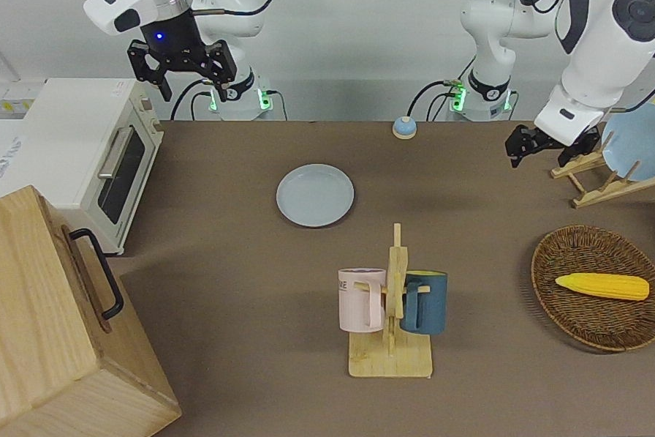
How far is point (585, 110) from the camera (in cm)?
65.5
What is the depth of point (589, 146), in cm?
79.4
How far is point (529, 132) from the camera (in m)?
0.767
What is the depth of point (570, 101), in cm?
66.0
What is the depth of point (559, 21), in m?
0.675
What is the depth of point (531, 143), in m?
0.804
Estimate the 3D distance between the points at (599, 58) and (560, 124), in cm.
10.4
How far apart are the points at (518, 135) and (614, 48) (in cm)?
22.6
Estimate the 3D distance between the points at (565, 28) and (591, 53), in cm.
7.6
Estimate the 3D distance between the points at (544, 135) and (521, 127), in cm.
4.0
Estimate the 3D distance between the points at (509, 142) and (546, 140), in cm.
6.3
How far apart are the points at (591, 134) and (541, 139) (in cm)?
8.7
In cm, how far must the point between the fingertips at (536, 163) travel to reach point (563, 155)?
5.1
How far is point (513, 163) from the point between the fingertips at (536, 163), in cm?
5.2
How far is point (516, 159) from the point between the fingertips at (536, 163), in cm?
5.7
